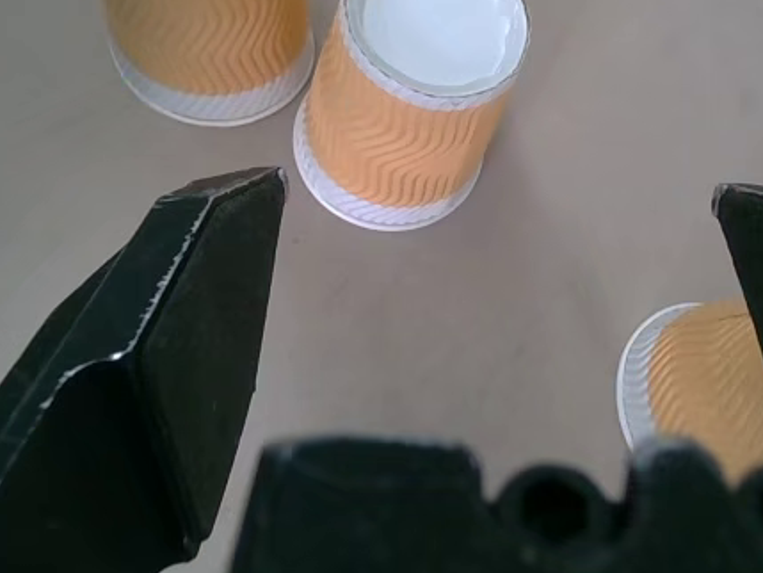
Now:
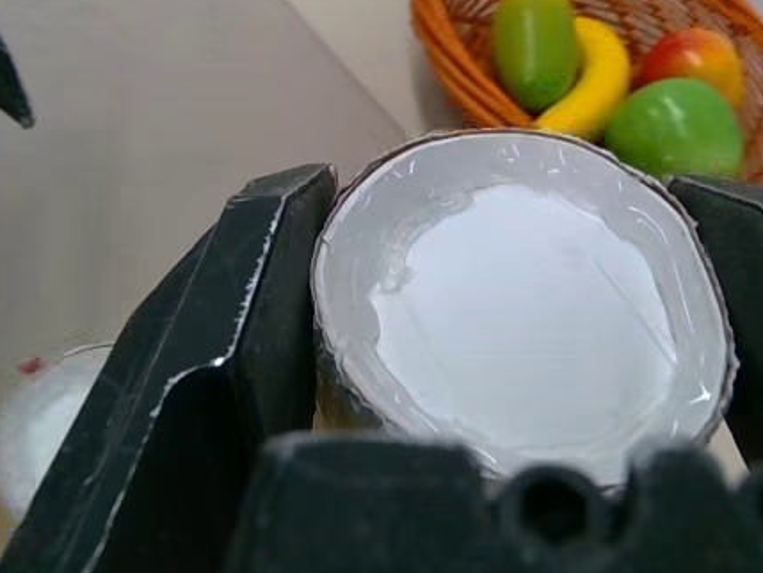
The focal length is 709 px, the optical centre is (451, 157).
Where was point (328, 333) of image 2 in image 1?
moved
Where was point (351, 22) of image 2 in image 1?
out of view
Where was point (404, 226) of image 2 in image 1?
moved
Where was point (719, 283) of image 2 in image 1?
on the gripper
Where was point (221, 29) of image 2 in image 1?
out of view
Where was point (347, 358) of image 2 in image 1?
moved
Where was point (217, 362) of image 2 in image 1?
on the gripper
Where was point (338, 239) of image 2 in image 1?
moved
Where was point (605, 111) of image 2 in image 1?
out of view
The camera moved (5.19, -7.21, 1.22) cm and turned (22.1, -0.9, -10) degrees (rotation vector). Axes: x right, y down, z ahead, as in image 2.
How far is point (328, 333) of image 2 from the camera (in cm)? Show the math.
Match in image 1: it moved, so can't triangulate
Depth by eye ≈ 7.6 cm
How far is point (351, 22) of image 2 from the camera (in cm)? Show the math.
Match in image 1: out of view, so can't triangulate
Depth by eye ≈ 46.3 cm
